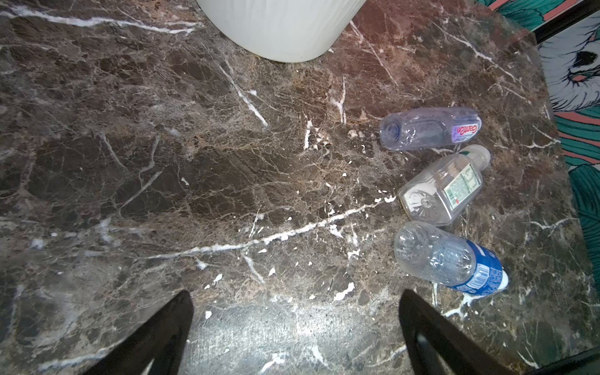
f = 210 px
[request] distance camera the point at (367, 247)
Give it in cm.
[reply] 27.4cm
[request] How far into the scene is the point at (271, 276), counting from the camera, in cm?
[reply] 22.6cm
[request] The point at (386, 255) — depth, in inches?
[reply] 11.1in
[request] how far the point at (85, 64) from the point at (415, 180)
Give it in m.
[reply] 0.391m
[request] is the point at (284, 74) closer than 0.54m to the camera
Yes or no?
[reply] yes
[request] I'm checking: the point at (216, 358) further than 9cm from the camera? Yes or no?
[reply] yes
